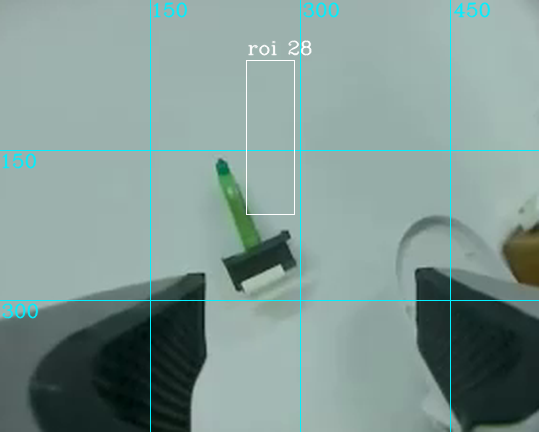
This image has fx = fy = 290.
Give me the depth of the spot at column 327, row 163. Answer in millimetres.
829 mm

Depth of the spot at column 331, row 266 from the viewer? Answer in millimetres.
803 mm

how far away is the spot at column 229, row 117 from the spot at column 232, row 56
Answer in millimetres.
217 mm

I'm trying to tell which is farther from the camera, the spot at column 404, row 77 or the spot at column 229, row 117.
the spot at column 404, row 77

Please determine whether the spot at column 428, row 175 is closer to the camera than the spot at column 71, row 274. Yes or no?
no

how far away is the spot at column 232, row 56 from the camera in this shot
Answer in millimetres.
813 mm

